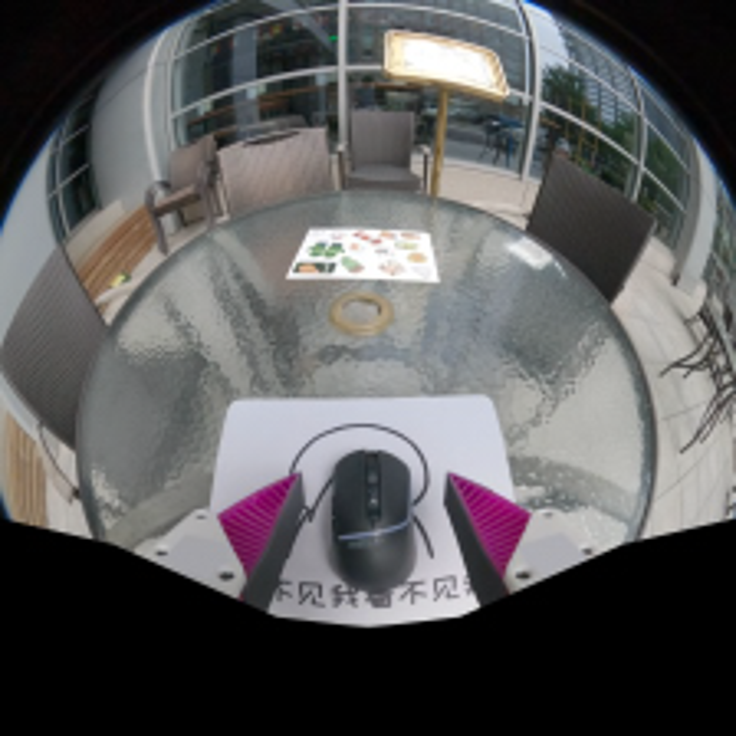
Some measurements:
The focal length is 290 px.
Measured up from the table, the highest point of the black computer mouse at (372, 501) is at 1.8 inches.
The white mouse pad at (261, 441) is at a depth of 9.7 inches.
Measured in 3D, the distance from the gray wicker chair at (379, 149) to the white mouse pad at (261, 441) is 95.4 inches.
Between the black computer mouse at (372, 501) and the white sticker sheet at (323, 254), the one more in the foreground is the black computer mouse.
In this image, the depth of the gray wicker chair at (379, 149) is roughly 71.9 inches.
